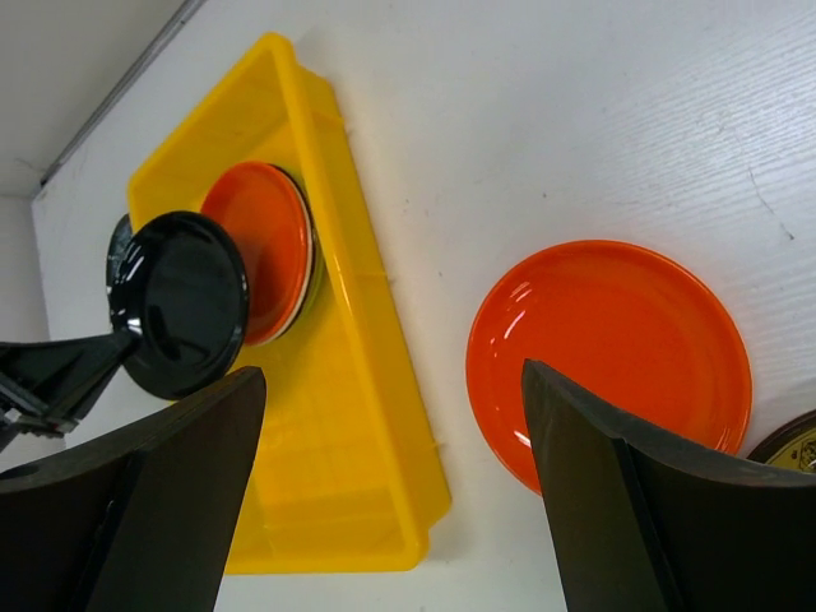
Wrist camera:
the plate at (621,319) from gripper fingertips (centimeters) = 17.0
